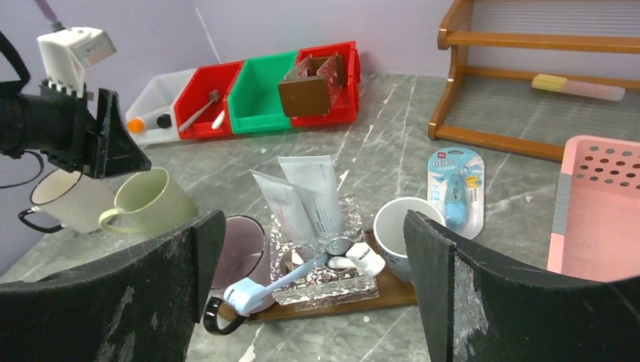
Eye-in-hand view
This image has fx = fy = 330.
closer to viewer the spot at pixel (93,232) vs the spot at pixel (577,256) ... the spot at pixel (577,256)
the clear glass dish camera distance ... no clear glass dish in this image
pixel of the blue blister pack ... (454,185)
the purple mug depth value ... 42.1 centimeters
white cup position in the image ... (390,228)
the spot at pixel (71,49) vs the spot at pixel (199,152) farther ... the spot at pixel (199,152)
